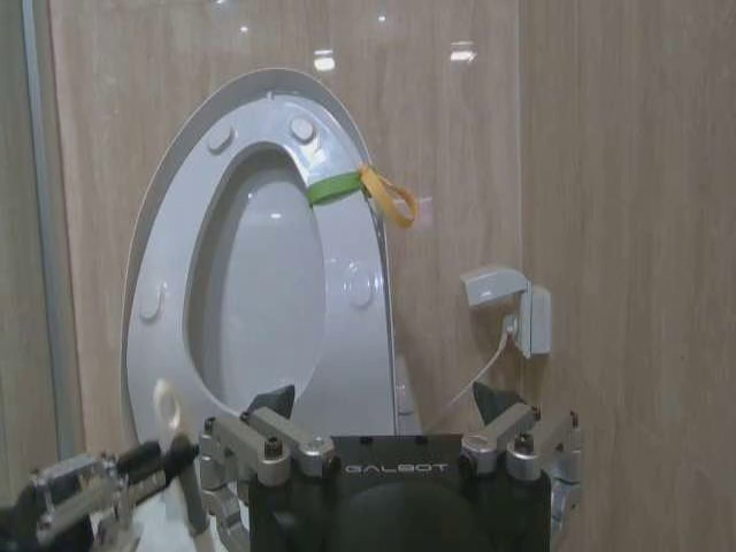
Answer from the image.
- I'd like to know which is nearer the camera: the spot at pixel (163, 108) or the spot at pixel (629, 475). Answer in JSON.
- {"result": "spot at pixel (629, 475)"}
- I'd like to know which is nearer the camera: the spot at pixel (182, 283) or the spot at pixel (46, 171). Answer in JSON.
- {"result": "spot at pixel (182, 283)"}
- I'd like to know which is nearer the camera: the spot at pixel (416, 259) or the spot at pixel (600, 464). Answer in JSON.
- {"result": "spot at pixel (600, 464)"}
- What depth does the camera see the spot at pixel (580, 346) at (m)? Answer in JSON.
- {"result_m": 0.580}
